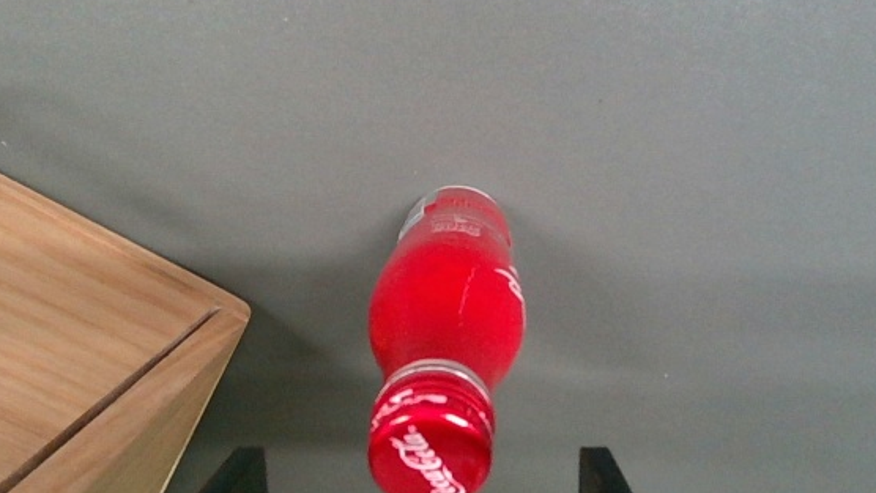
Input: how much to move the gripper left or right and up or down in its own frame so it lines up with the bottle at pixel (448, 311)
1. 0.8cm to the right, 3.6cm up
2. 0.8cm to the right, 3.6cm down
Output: 1. 0.8cm to the right, 3.6cm up
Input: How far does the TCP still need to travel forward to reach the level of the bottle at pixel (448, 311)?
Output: 2.2cm
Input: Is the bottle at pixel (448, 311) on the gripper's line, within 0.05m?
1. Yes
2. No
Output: 1. Yes
